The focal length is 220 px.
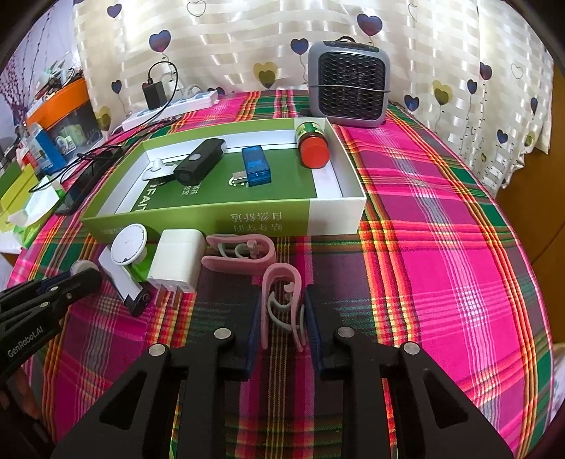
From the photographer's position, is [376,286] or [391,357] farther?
[376,286]

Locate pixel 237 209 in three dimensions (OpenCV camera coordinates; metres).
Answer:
(-0.027, -0.017, 0.133)

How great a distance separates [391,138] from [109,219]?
0.35 metres

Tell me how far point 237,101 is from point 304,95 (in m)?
0.15

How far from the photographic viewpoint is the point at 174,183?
8.16 inches

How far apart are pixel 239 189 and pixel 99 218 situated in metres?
0.13

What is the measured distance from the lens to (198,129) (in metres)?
0.22

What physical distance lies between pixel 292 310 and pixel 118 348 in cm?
12.4

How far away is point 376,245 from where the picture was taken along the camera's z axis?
0.480 ft

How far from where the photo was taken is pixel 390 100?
0.43 m

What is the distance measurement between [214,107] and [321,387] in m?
0.49

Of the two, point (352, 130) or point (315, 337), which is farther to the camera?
point (352, 130)

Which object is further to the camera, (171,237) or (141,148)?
(141,148)

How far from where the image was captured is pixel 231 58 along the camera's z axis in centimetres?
38.4

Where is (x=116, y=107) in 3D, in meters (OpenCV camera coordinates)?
(-0.467, -0.369, 0.400)

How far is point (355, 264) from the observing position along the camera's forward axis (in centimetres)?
13.9

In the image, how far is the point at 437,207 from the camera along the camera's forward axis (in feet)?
0.55

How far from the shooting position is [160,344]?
6.7 cm

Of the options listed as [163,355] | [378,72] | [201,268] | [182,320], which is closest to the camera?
[163,355]

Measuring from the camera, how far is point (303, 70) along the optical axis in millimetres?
411

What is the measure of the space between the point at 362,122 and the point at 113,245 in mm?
329

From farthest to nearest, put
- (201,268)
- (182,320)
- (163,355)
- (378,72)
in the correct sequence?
(378,72), (201,268), (182,320), (163,355)

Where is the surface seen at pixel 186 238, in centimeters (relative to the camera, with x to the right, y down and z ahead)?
(-6.3, 0.1, 13.6)
